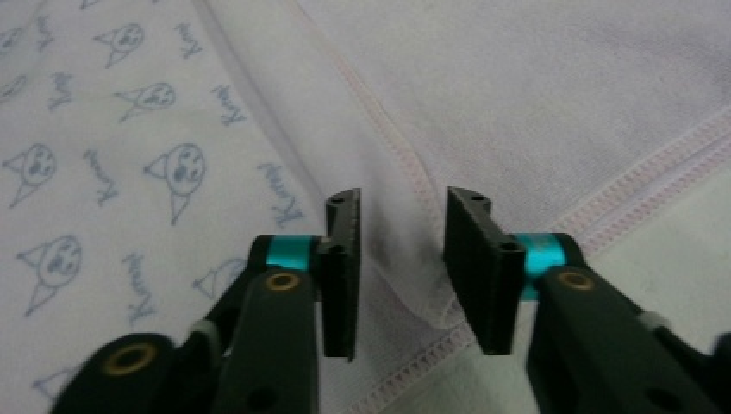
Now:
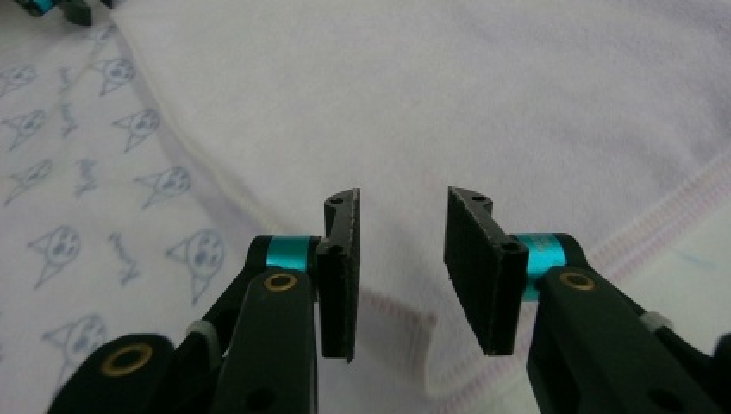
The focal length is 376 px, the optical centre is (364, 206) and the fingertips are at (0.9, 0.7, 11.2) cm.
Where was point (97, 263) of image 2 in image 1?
[73, 182]
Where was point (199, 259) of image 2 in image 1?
[178, 175]
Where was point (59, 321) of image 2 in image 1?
[34, 242]
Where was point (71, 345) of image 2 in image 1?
[45, 266]
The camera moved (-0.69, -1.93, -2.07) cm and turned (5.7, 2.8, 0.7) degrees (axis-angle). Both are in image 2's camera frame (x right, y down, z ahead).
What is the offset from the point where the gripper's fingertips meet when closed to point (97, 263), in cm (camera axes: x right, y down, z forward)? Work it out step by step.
Same point in image 1: (73, 182)
Lens distortion: small
Corrected for the turn = (73, 182) rotated by (-5.7, -2.8, -0.7) degrees = (43, 223)
Shift in x = 43 - 97 = -54 px
Pixels from centre = 43 - 364 = -321 px
Depth = (focal length * move right - pixels from centre * move ahead) / shift = (376 * (-0.69) - (-321) * (-2.07)) / (-54) = (-259.44 - 664.47) / (-54) = -923.91 / (-54) = 17.1 cm
Right of the camera ≈ -12.3 cm
Down from the camera ≈ 2.6 cm
Offset = (right, down, depth) - fingertips = (-12.3, 2.6, 17.1) - (0.9, 0.7, 11.2) = (-13.2, 1.9, 5.9) cm
Is that point where the fingertips would close? no
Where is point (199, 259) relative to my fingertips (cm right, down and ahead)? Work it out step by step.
Same point in image 1: (178, 175)
Lens distortion: small
Corrected for the turn = (178, 175) rotated by (-5.7, -2.8, -0.7) degrees = (155, 215)
Shift in x = 155 - 199 = -44 px
Pixels from centre = 155 - 364 = -209 px
Depth = (focal length * move right - pixels from centre * move ahead) / shift = (376 * (-0.69) - (-209) * (-2.07)) / (-44) = (-259.44 - 432.63) / (-44) = -692.07 / (-44) = 15.7 cm
Right of the camera = (x - centre x) * depth / focal length = (199 - 364) * 15.7 / 376 = -6.9 cm
Down from the camera = (y - centre y) * depth / focal length = (259 - 206) * 15.7 / 376 = 2.2 cm
Offset = (right, down, depth) - fingertips = (-6.9, 2.2, 15.7) - (0.9, 0.7, 11.2) = (-7.8, 1.5, 4.5) cm
Is that point where the fingertips would close? no
